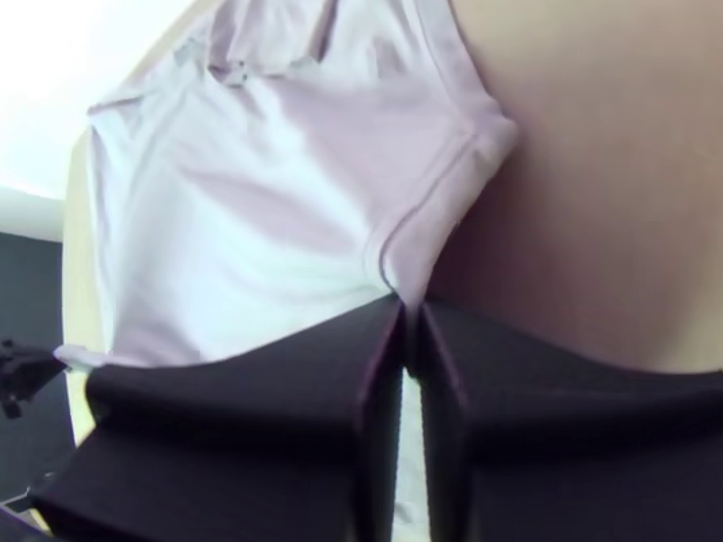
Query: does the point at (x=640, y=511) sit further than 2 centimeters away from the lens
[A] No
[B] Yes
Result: B
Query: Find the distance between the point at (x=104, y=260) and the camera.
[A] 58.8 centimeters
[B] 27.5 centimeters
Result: A
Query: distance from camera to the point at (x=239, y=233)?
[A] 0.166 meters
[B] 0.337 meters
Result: B
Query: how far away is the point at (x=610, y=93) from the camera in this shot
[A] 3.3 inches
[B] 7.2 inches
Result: B
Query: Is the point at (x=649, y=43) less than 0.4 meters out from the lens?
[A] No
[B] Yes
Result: B
